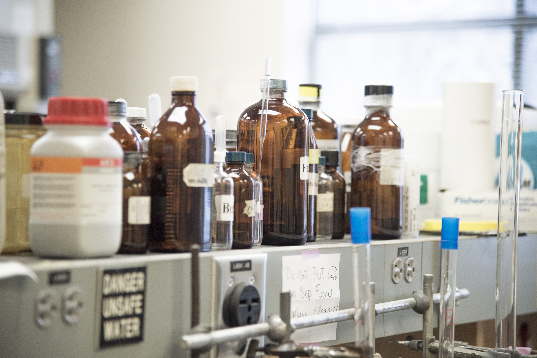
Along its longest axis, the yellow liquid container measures 5 in.
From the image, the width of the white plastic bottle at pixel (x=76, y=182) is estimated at 3 in.
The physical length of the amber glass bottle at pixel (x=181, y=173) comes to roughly 7 in.
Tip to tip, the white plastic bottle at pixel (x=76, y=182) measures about 6 in.
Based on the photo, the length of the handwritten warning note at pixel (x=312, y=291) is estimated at 4 in.
